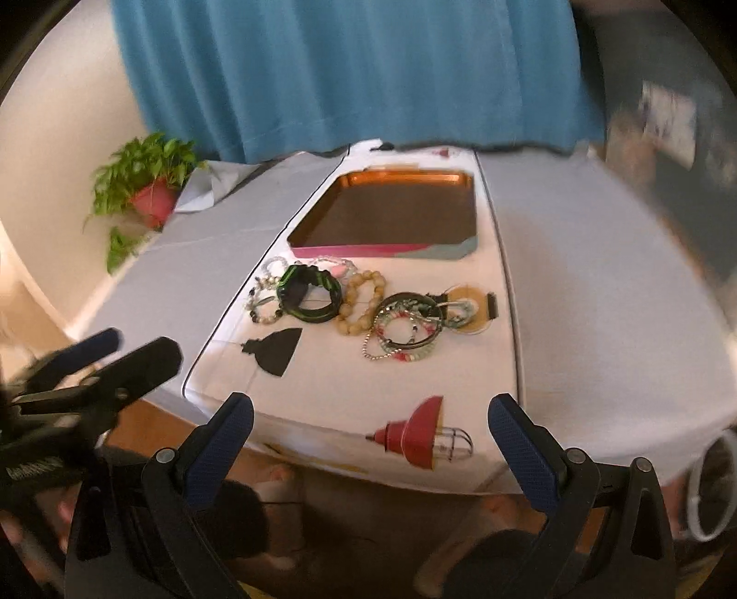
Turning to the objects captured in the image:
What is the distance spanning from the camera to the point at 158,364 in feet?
0.319

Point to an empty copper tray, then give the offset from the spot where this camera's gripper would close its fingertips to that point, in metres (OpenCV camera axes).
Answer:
[392,210], offset (0.034, -0.192, 0.286)

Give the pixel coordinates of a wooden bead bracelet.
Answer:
[362, 302]

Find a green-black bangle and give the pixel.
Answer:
(311, 297)

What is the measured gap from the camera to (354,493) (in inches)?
23.91

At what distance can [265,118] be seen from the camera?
0.620m

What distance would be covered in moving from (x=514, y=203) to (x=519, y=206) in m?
0.011

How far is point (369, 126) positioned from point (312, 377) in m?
0.661

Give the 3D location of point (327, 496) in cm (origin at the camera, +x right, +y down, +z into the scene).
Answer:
(-10.6, 47.0, 61.0)

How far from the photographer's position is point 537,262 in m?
0.282

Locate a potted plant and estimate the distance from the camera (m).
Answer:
(148, 184), 0.556 m

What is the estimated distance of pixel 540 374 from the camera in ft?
0.651

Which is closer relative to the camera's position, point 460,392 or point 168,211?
point 460,392

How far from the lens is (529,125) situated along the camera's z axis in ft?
1.525

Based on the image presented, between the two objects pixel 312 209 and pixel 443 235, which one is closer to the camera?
pixel 443 235

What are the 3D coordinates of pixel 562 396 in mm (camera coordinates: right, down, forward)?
(154, 67, 181)

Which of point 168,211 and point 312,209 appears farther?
point 168,211

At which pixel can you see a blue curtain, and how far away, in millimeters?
(350, 69), 505 millimeters

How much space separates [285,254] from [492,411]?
35.1cm

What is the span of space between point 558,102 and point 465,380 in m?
0.644

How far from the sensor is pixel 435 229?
356 mm

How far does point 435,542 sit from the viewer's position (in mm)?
485
